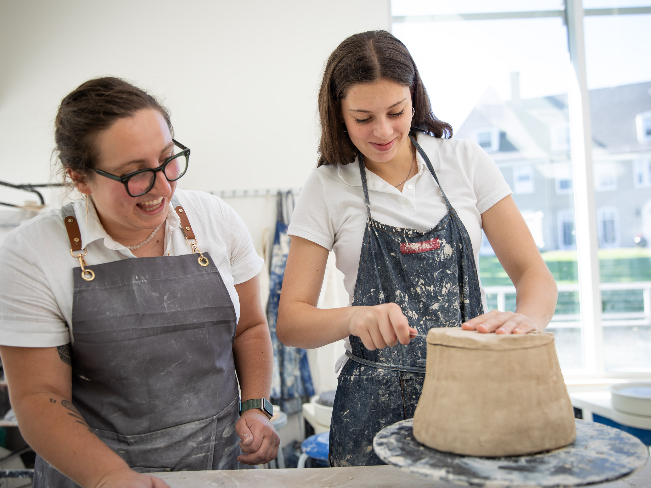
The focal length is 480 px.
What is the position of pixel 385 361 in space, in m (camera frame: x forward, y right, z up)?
(1.08, 0.14, -0.27)

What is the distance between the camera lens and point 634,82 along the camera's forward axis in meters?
3.31

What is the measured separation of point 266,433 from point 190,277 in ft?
1.36

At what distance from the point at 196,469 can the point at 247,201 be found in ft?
7.42

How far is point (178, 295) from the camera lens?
43.8 inches

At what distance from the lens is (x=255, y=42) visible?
3207 mm

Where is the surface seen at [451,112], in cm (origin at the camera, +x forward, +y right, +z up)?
(344, 91, 95)

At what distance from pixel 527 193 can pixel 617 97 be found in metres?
0.89

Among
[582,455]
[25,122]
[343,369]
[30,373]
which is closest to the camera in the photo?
[582,455]

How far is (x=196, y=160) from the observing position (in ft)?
10.5

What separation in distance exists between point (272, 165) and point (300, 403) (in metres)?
1.55

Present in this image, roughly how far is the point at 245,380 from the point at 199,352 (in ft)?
0.68

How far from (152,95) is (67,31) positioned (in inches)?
104

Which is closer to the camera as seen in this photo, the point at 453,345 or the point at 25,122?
the point at 453,345

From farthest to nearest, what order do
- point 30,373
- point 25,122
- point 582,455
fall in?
point 25,122, point 30,373, point 582,455

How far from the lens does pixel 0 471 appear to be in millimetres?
2536

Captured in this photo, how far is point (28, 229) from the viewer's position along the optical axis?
1039mm

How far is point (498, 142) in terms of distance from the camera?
3448 millimetres

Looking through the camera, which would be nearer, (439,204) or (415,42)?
(439,204)

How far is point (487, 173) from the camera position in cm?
116

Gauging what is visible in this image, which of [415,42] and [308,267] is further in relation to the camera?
[415,42]

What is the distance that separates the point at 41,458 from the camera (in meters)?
1.09

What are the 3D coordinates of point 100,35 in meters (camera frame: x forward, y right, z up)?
(3.21, -1.51, 1.40)
